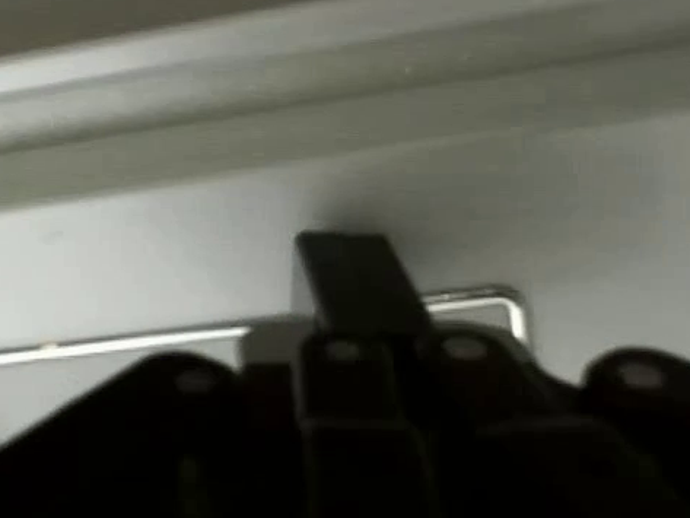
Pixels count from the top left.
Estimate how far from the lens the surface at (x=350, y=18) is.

Roughly 6.8 in.

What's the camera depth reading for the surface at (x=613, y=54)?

Roughly 7.2 in.

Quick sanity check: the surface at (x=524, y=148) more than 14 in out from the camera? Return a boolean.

False

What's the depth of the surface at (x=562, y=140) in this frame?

Roughly 6.9 in.

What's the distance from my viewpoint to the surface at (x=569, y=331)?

Roughly 7.3 in.

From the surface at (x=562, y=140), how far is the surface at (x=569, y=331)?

Roughly 1.3 in.

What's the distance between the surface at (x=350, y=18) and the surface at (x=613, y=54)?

Roughly 1.7 in.

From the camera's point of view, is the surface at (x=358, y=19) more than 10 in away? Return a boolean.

False

